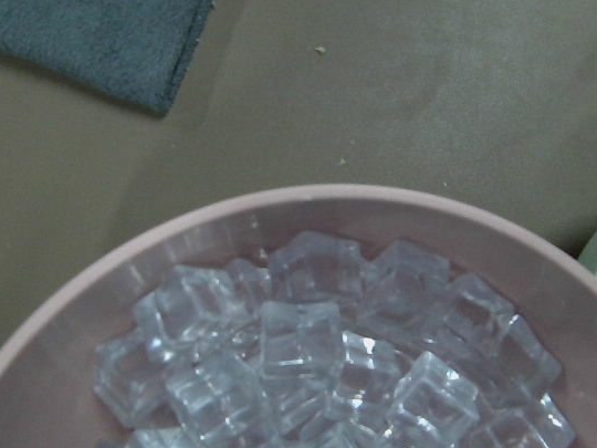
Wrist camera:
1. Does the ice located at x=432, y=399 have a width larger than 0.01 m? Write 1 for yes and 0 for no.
1
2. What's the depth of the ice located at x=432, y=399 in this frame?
164 mm.
